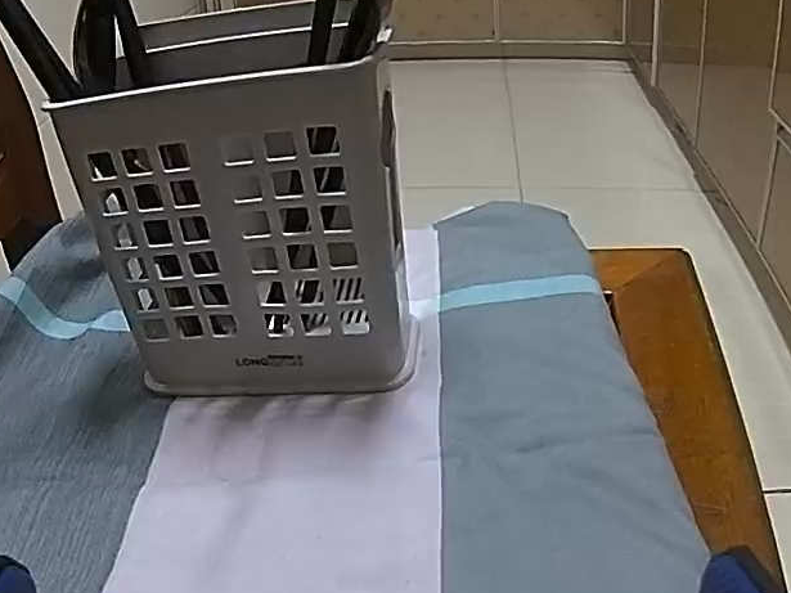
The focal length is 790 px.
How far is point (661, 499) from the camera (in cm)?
28.5
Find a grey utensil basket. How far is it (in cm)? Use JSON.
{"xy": [239, 187], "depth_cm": 31.7}
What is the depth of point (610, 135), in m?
1.71
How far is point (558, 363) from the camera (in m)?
0.36
